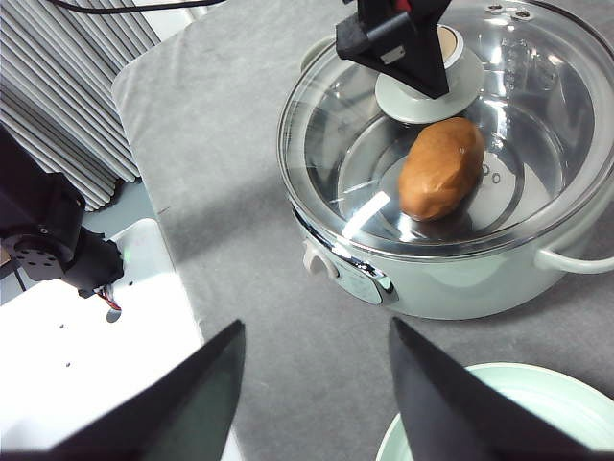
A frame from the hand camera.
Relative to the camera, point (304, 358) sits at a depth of 400 millimetres.
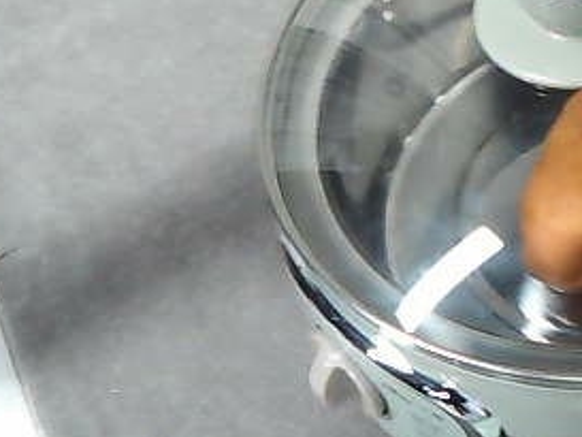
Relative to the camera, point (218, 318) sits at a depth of 483 millimetres.
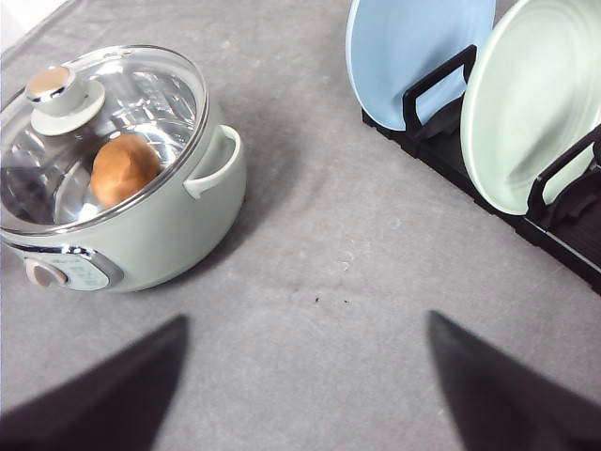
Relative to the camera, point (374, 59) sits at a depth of 448 millimetres.
